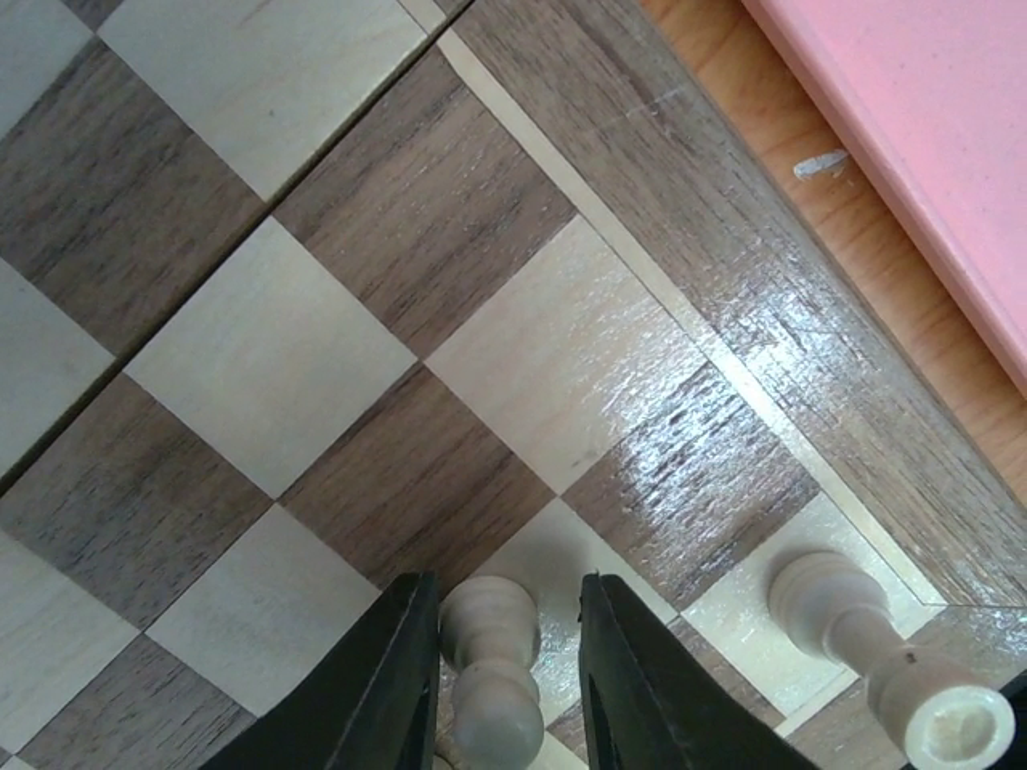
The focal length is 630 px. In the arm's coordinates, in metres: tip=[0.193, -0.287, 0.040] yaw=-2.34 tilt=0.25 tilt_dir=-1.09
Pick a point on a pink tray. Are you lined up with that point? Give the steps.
Pink tray: at (918, 81)
Where the gripper would land: (512, 614)
Offset right in the picture ≈ 0.073 m
Offset up in the picture ≈ 0.083 m
Picture right, in the arm's axes = (cos(yaw), sin(yaw)) = (cos(-2.34), sin(-2.34)) = (-0.696, -0.718)
Picture up, in the arm's axes = (-sin(yaw), cos(yaw)) = (0.718, -0.696)
Move = offset right × picture right + offset up × picture up = 0.073 × (-0.696, -0.718) + 0.083 × (0.718, -0.696) = (0.009, -0.110) m
New position = tip + move = (0.193, -0.287) + (0.009, -0.110) = (0.202, -0.397) m
Distance to move = √(0.009² + (-0.110)²) = 0.110 m
Lined up (within 0.02 m)? 0.110 ≥ 0.02, so no
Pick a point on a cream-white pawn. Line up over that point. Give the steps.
Cream-white pawn: at (950, 722)
Where the gripper would land: (512, 614)
Offset right in the picture ≈ 0.051 m
Offset up in the picture ≈ -0.002 m
Picture right, in the arm's axes = (cos(yaw), sin(yaw)) = (cos(-2.34), sin(-2.34)) = (-0.696, -0.718)
Picture up, in the arm's axes = (-sin(yaw), cos(yaw)) = (0.718, -0.696)
Move = offset right × picture right + offset up × picture up = 0.051 × (-0.696, -0.718) + (-0.002) × (0.718, -0.696) = (-0.037, -0.035) m
New position = tip + move = (0.193, -0.287) + (-0.037, -0.035) = (0.156, -0.322) m
Distance to move = √((-0.037)² + (-0.035)²) = 0.051 m
Already lined up (within 0.02 m)? 0.051 ≥ 0.02, so no
